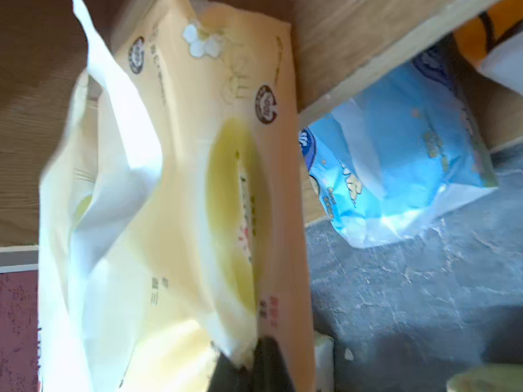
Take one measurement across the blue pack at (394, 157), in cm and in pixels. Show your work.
True span ≈ 10.6 cm
Opposite edges: (320, 201), (470, 113)
Apparent span = √((470 − 320)² + (201 − 113)²) = 174 px
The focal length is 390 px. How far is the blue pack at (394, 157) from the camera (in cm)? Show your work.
Depth = focal length × true span ÷ apparent span = 390 × 10.6 ÷ 174 = 23.8 cm
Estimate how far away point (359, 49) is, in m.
0.113
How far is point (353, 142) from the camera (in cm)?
24.4
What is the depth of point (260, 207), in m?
0.101
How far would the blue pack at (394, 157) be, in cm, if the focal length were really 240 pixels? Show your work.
Depth = focal length × true span ÷ apparent span = 240 × 10.6 ÷ 174 = 14.6 cm
